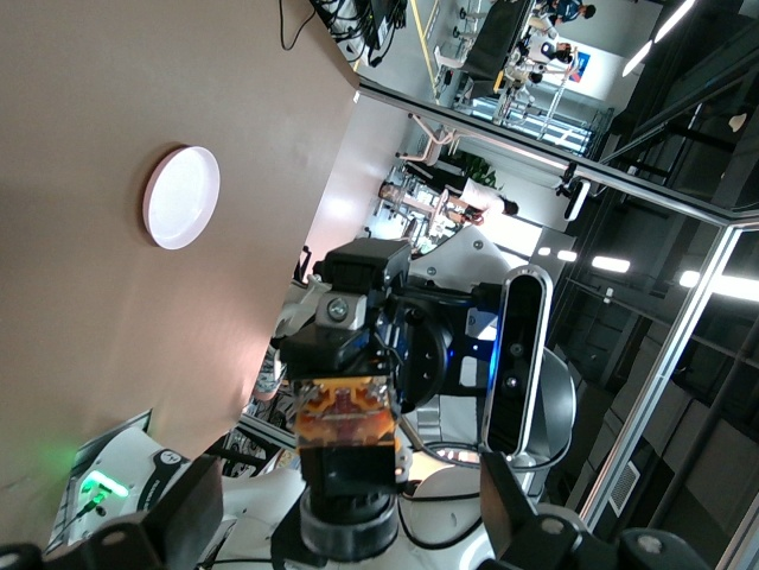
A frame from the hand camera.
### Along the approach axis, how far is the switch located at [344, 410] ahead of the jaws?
About 4.7 cm, forward only.

